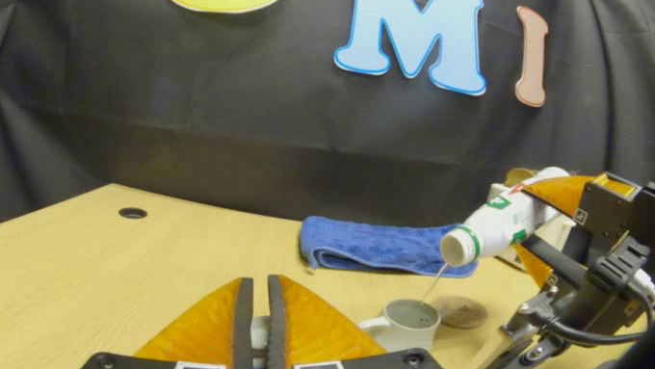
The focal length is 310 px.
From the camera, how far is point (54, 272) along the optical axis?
260mm

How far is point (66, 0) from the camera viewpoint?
17.07 inches

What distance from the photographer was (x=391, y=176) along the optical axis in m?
0.72

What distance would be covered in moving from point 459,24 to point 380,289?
0.70 meters

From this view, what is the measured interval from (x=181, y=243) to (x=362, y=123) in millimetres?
460

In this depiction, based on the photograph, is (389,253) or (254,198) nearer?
(389,253)

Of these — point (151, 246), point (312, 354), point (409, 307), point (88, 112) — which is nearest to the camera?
point (312, 354)

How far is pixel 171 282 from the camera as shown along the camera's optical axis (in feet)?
1.14

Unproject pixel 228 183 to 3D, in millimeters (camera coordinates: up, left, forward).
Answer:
(0, 221, 679)

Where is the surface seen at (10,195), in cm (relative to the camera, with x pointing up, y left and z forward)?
(-7.5, 82.6, 50.4)

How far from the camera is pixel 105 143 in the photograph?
1.970ft

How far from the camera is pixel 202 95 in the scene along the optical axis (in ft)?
2.00

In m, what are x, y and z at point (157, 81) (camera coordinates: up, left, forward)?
(0.255, 0.369, 0.577)

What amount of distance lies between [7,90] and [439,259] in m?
1.12

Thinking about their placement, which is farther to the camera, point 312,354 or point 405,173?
point 405,173

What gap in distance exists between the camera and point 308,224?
2.114 ft

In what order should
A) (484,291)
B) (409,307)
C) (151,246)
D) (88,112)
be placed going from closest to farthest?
(409,307), (151,246), (484,291), (88,112)

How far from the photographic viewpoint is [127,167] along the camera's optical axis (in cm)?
63.8

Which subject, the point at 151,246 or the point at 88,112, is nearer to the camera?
the point at 151,246

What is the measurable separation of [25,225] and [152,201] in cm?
31.6

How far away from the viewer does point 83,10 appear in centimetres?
46.1

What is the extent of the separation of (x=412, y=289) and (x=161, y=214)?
0.49 m

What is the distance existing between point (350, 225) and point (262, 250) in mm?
220
